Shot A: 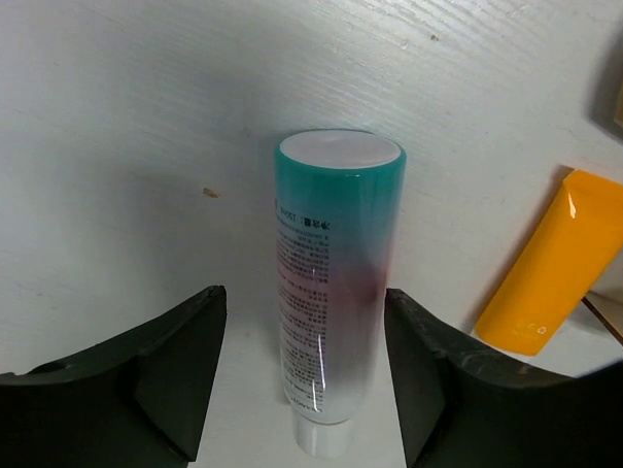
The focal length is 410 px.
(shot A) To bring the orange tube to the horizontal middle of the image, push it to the left.
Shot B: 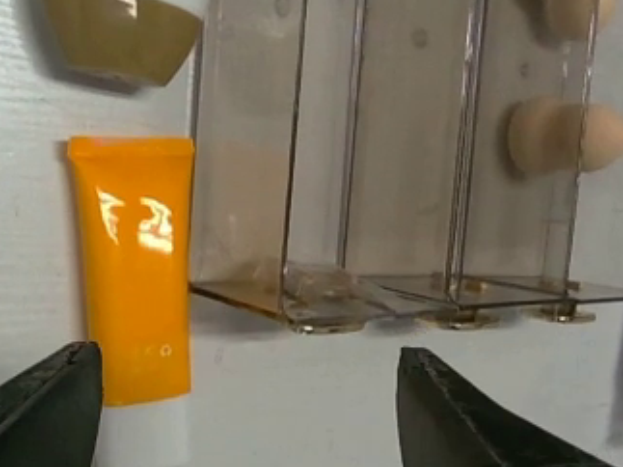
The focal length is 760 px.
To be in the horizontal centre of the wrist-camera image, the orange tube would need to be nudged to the right.
